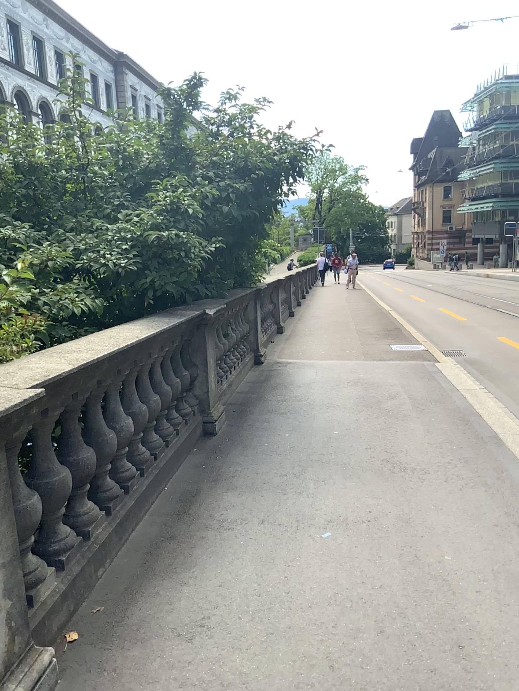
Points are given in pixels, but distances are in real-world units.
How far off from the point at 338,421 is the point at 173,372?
153 centimetres

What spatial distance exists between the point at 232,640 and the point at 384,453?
85.2 inches

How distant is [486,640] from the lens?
218 cm

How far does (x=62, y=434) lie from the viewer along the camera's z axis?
7.95 feet

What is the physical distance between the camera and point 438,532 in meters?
2.98

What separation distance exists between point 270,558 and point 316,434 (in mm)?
1869

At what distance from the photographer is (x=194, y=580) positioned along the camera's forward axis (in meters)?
2.56

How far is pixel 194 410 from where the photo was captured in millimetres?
4574

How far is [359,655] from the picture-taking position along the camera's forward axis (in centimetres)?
207

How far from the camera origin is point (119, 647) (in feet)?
6.98

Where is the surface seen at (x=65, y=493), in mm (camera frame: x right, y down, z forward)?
(-817, 660, 2428)

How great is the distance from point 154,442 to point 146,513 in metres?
0.58

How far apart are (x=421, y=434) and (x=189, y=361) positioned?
1.87 meters

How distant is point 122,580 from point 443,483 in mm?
2022

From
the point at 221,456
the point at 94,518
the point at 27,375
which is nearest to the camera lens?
the point at 27,375

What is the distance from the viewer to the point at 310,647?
6.92 feet

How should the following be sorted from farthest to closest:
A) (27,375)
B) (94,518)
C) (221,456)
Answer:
(221,456), (94,518), (27,375)

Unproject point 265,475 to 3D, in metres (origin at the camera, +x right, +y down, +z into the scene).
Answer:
(0.04, 0.90, 3.75)

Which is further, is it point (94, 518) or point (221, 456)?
point (221, 456)

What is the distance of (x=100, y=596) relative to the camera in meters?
2.45

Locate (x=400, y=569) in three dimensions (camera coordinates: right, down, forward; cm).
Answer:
(65, 107, 264)
